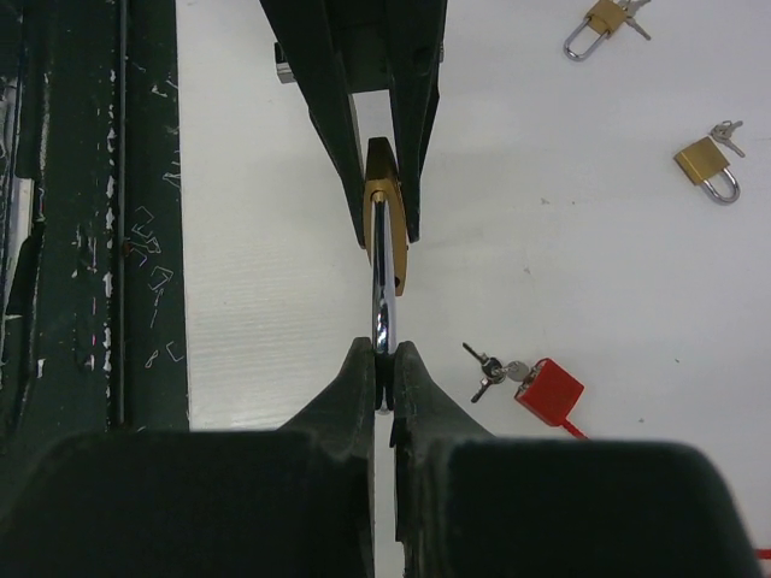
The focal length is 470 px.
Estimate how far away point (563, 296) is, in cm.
34.3
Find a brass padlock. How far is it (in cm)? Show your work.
Pixel: (700, 159)
Edges: (690, 145), (732, 201)
Size in pixels = sqrt((732 - 690)^2 + (201 - 145)^2) = 70 px
Actual size ≈ 5.9 cm
Depth = focal length * actual size / size in pixels = 470 * 5.9 / 70 = 39.6 cm
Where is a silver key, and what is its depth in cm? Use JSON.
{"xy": [721, 131], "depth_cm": 41.6}
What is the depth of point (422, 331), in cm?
31.9
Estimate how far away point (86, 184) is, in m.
0.315
